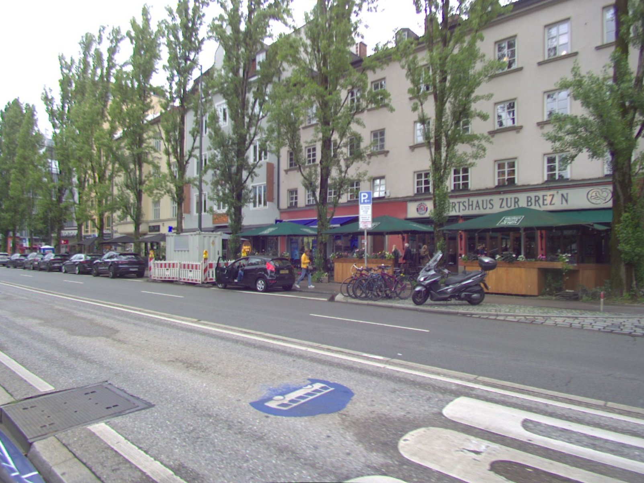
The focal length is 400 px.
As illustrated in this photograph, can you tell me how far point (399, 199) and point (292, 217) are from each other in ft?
30.2

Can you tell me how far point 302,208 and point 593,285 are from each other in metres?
21.8

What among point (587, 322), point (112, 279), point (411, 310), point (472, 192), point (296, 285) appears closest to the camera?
point (587, 322)

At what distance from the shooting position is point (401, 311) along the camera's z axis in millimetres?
11186

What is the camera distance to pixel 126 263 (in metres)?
24.1

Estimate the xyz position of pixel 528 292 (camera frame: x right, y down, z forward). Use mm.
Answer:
(6956, 1663, 13660)

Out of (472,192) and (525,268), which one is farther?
(472,192)

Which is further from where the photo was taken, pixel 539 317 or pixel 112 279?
pixel 112 279

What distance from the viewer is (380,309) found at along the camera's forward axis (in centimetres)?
1177

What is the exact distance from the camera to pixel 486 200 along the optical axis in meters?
21.4

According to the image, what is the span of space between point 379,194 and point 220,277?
13.2 m

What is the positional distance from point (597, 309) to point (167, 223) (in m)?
39.8

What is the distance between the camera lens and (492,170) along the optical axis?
2116cm

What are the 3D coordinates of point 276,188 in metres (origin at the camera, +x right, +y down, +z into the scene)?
(-3.66, -4.08, 31.88)

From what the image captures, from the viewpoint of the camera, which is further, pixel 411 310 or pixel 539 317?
pixel 411 310

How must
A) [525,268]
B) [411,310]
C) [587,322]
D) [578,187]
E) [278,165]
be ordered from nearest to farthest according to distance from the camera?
[587,322] < [411,310] < [525,268] < [578,187] < [278,165]

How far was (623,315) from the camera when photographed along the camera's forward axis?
9.71 m

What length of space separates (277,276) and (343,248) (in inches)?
856

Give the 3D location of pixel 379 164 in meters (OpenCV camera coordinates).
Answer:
(3.67, -4.78, 25.71)

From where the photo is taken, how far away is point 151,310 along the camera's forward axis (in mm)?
10509

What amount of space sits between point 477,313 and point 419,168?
14.8 metres

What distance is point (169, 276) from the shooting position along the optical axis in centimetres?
2039

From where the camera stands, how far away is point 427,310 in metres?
11.0
